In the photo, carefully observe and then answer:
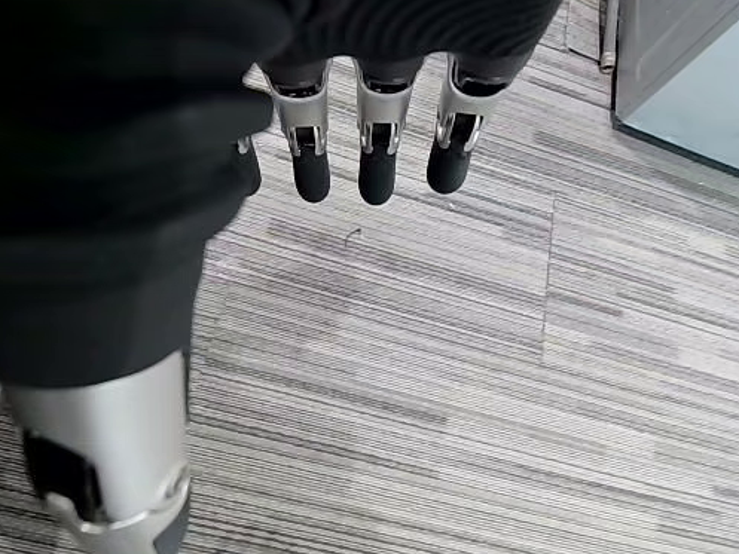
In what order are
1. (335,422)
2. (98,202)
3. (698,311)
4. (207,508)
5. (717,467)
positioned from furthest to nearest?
(698,311), (717,467), (335,422), (207,508), (98,202)

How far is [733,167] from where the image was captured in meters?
0.85

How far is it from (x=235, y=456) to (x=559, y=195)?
23.91 inches

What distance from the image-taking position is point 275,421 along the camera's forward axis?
1.768ft

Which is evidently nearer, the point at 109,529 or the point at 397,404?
the point at 109,529

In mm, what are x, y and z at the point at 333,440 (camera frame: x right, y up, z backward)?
(-43, -195, -547)

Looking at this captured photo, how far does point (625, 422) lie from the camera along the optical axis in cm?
65.0

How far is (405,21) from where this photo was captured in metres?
0.08

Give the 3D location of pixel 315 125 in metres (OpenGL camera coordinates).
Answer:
(-0.018, 0.050, -0.159)

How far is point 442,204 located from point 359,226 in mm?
135

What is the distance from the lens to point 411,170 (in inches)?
28.01

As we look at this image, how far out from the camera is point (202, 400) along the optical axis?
528mm

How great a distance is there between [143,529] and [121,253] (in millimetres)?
52

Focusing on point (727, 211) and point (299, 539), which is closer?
point (299, 539)

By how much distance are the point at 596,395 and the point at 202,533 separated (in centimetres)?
53.2

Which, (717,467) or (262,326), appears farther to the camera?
(717,467)

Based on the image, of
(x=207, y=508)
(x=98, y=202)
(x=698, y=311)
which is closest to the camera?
(x=98, y=202)

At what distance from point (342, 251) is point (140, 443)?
571mm

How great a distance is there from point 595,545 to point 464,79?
646 millimetres

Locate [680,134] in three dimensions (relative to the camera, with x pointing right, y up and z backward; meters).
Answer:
(0.511, 0.234, -0.818)

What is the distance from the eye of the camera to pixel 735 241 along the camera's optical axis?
81.1cm

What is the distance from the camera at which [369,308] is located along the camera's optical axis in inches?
24.35

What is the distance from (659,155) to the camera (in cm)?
83.5
